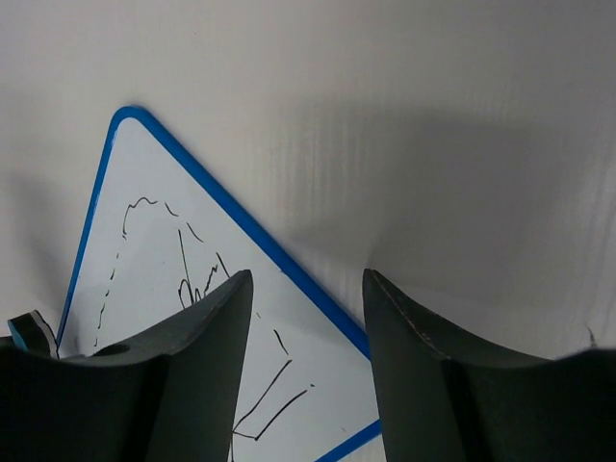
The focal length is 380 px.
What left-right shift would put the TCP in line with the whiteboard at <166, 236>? Left: 0.080 m
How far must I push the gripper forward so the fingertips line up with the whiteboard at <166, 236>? Approximately 0.055 m
